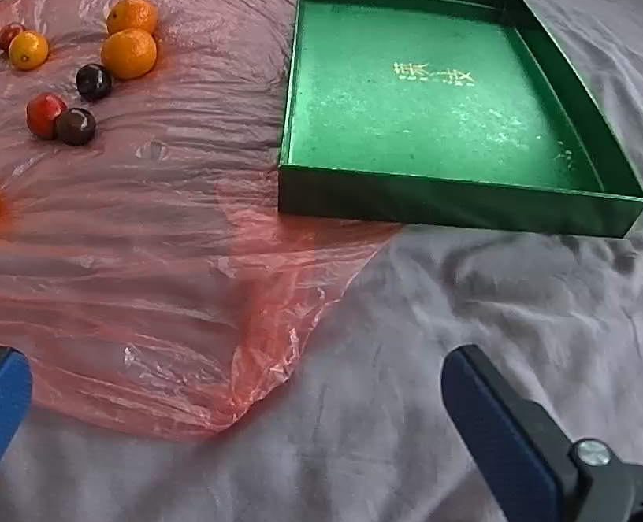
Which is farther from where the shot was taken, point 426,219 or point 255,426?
point 426,219

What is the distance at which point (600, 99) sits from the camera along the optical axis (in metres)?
0.344

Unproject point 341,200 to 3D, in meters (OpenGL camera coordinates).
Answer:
(0.010, 0.031, -0.246)

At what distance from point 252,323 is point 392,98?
0.643 ft

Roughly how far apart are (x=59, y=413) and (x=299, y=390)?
0.341ft

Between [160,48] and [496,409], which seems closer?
[496,409]

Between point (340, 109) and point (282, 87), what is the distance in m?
0.046

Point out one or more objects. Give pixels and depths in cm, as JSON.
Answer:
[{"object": "green tray", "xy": [440, 183], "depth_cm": 23.5}]

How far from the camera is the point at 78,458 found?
17.1 cm

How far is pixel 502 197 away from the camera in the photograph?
241 millimetres

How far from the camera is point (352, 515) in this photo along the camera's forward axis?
172mm

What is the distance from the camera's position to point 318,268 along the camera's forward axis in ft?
0.729

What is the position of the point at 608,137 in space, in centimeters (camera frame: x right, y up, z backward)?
(19.9, 7.6, -28.1)

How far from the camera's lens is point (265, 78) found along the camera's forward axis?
12.85 inches

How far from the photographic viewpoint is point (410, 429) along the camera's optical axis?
0.191m

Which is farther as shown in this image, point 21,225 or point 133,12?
point 133,12

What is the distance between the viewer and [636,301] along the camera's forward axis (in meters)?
0.229

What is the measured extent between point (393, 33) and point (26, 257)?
33.3 cm
